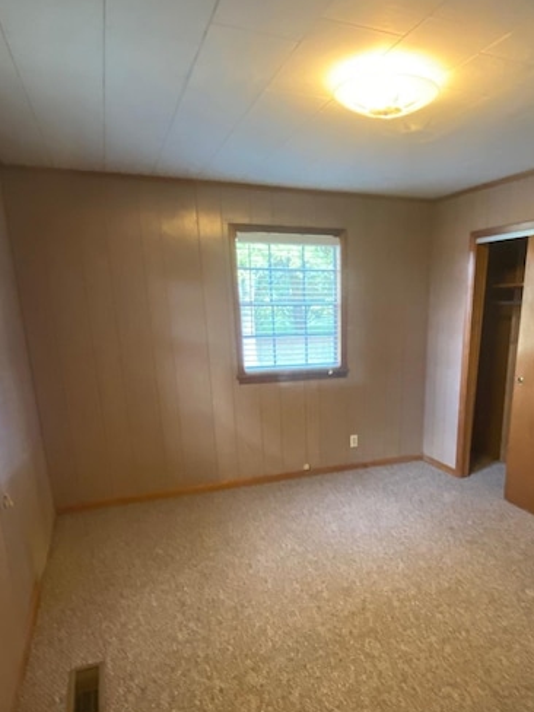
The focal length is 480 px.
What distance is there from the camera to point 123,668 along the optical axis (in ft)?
6.48

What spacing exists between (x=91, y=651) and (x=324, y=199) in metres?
3.46

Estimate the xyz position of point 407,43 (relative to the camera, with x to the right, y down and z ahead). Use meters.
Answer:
(0.50, -1.02, 1.79)

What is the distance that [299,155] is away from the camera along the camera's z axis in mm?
3158

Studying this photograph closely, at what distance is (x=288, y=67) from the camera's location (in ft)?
6.69

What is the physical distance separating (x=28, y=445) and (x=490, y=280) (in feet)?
12.6

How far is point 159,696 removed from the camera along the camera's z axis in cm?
179

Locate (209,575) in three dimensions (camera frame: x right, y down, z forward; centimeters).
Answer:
(-32, 128, 267)

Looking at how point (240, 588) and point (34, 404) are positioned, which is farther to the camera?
point (34, 404)

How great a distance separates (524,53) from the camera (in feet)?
5.80

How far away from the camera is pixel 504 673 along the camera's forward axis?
170cm

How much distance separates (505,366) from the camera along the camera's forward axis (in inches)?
173

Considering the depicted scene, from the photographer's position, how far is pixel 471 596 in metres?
2.25

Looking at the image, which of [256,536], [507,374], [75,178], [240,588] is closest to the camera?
[240,588]

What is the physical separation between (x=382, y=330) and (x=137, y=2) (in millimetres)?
3034

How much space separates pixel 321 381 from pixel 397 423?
34.6 inches

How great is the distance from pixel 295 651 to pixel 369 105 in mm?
2332

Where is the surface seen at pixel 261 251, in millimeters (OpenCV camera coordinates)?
(5, -753, 3994)

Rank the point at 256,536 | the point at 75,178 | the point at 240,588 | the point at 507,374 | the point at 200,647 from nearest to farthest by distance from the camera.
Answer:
the point at 200,647
the point at 240,588
the point at 256,536
the point at 75,178
the point at 507,374

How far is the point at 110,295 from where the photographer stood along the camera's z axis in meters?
3.76

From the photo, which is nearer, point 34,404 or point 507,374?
point 34,404

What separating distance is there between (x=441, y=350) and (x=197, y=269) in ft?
7.00

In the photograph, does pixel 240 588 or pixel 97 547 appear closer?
pixel 240 588
